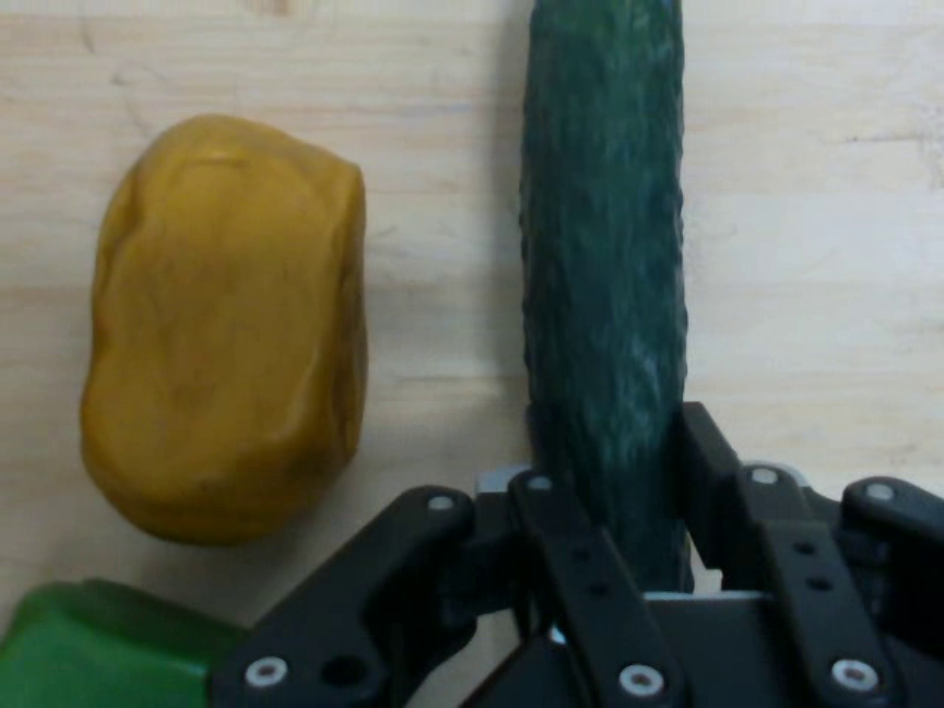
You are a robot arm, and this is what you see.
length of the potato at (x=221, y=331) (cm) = 9.2
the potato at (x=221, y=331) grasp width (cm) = 5.9
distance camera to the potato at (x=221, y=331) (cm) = 18.0
